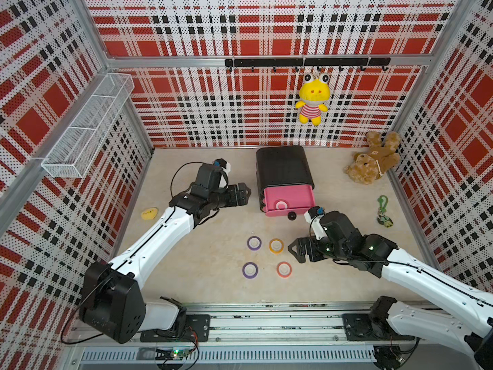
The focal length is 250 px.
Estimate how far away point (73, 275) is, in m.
0.765
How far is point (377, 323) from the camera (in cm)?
65.6
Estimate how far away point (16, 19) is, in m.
0.591
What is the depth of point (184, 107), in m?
1.115
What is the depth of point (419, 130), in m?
1.026
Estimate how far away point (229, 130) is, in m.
1.234
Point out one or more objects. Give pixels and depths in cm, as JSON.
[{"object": "black hook rail", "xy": [230, 63], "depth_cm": 90.3}, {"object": "green keychain toy", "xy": [383, 199], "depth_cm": 105.0}]
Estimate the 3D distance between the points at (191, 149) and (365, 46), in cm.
89.9
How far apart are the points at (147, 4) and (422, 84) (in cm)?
102.4
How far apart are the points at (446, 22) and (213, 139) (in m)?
1.018
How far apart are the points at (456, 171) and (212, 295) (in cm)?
91.7
